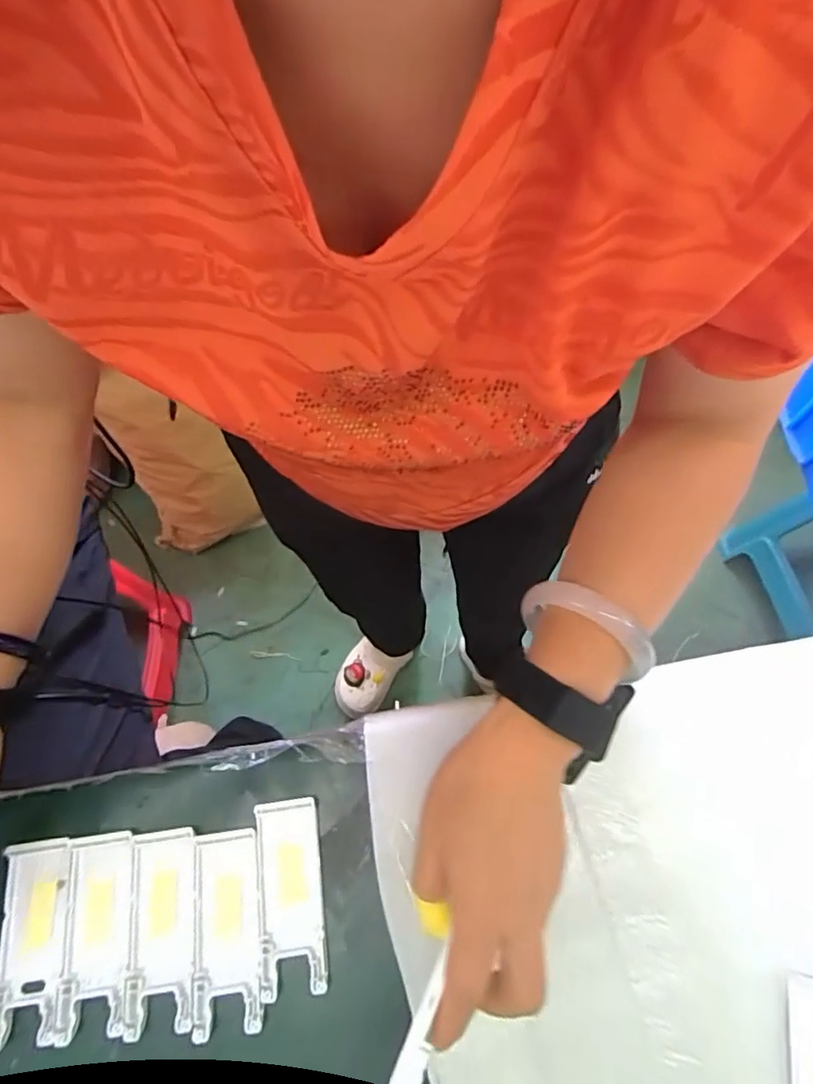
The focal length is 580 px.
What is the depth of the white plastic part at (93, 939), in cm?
35.4
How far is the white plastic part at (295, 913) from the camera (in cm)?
36.2
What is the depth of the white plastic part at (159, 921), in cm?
35.5
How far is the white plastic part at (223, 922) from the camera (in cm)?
35.5
